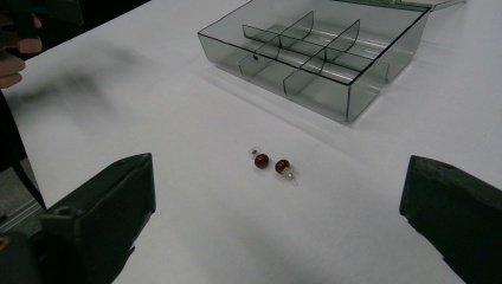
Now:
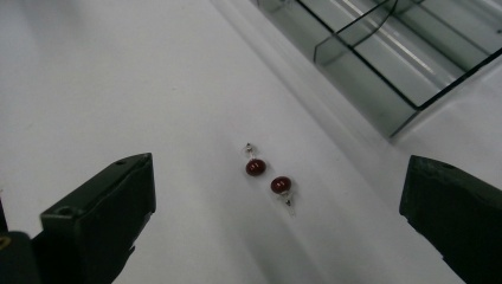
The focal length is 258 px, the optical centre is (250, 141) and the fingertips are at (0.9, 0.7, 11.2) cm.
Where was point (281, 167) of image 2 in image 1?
[280, 158]
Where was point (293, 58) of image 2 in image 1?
[272, 98]
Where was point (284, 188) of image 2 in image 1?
[285, 166]
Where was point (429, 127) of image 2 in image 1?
[372, 113]
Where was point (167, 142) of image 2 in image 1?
[192, 165]
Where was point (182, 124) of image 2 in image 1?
[201, 151]
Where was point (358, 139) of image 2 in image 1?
[327, 130]
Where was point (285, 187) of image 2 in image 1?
[286, 165]
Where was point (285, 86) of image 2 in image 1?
[271, 113]
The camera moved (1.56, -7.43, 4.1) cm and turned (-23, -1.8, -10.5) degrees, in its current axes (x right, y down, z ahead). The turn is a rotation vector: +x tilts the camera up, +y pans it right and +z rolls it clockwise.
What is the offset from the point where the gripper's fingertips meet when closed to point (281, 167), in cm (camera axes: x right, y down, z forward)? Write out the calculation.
In image 1: (280, 158)
Lens distortion: small
Without the rotation = (280, 158) rotated by (23, 1.8, 10.5) degrees = (296, 58)
Disparity in y = 58 − 167 = -109 px
Pixels from centre = 58 − 141 = -83 px
Depth = (focal length × move down − pixels from centre × move ahead) / disparity = (258 × (-7.43) − (-83) × 4.1) / (-109) = (-1916.94 − (-340.3)) / (-109) = -1576.64 / (-109) = 14.5 cm
Right of the camera = (x − centre x) × depth / focal length = (281 − 250) × 14.5 / 258 = 1.7 cm
Down from the camera = (y − centre y) × depth / focal length = (167 − 141) × 14.5 / 258 = 1.5 cm
Offset = (right, down, depth) − fingertips = (1.7, 1.5, 14.5) − (0.9, 0.7, 11.2) = (0.8, 0.8, 3.3) cm
If I closed now, would that point be between the fingertips? no
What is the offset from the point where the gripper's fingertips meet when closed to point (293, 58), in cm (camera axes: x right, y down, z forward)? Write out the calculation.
In image 1: (272, 98)
Lens distortion: small
Without the rotation = (272, 98) rotated by (23, 1.8, 10.5) degrees = (304, -16)
Disparity in y = -16 − 58 = -74 px
Pixels from centre = -16 − 141 = -157 px
Depth = (focal length × move down − pixels from centre × move ahead) / disparity = (258 × (-7.43) − (-157) × 4.1) / (-74) = (-1916.94 − (-643.7)) / (-74) = -1273.24 / (-74) = 17.2 cm
Right of the camera = (x − centre x) × depth / focal length = (293 − 250) × 17.2 / 258 = 2.9 cm
Down from the camera = (y − centre y) × depth / focal length = (58 − 141) × 17.2 / 258 = -5.5 cm
Offset = (right, down, depth) − fingertips = (2.9, -5.5, 17.2) − (0.9, 0.7, 11.2) = (2.0, -6.2, 6.0) cm
If I closed now, would that point be between the fingertips? no
